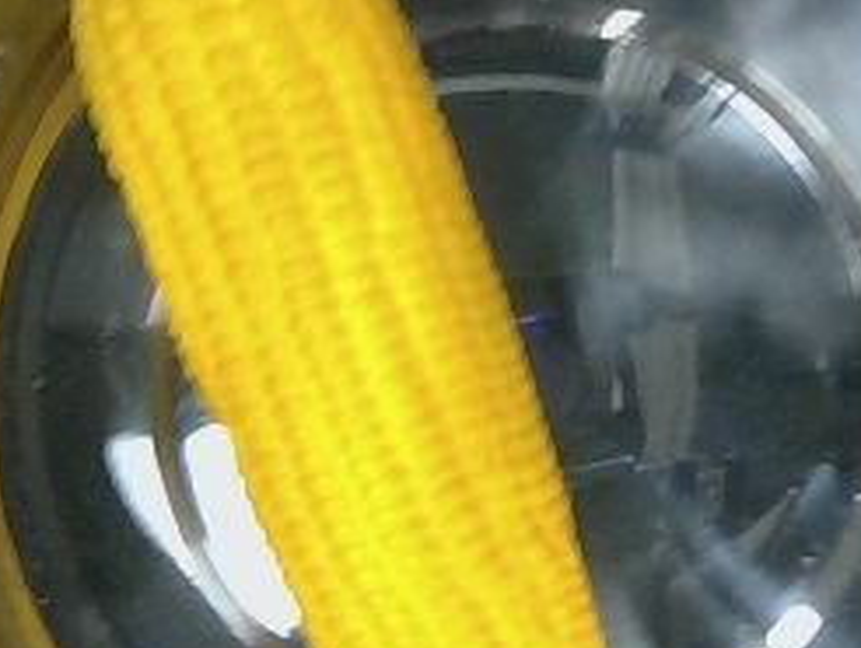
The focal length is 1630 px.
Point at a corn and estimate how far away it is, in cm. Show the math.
Position in the image: (281, 159)
Opposite edges: (250, 491), (531, 382)
Size in the image = sqrt((531 - 250)^2 + (491 - 382)^2) = 301 px
True size ≈ 4.5 cm
Distance from the camera = focal length * true size / size in the image = 1630 * 4.5 / 301 = 24.4 cm
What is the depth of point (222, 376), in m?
0.239
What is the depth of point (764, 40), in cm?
29.3
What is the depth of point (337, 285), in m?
0.234
